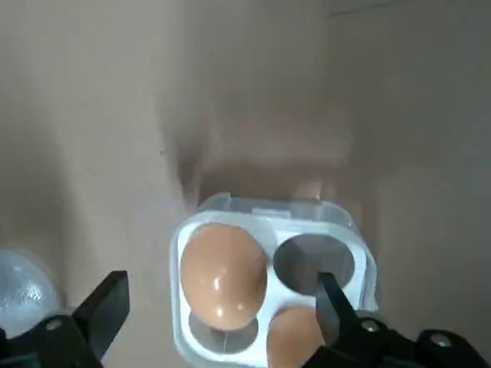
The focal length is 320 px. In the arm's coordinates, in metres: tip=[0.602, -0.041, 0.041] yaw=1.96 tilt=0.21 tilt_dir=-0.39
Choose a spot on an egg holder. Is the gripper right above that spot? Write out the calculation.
Egg holder: pixel (264, 214)
Where the gripper would land: (224, 277)
Gap right in the picture: about 0.017 m
Gap up in the picture: about 0.025 m
Picture right, in the arm's axes = (cos(yaw), sin(yaw)) = (cos(1.96), sin(1.96)) = (-0.379, 0.925)
Picture up, in the arm's axes = (-sin(yaw), cos(yaw)) = (-0.925, -0.379)
Move = gap right * picture right + gap up * picture up = 0.017 * (-0.379, 0.925) + 0.025 * (-0.925, -0.379) = (-0.030, 0.006) m
Goal = tip + move = (0.602, -0.041) + (-0.030, 0.006) = (0.572, -0.035) m
Length of the move = sqrt((-0.030)^2 + 0.006^2) = 0.031 m
Lined up (within 0.02 m)? 0.031 >= 0.02, so no
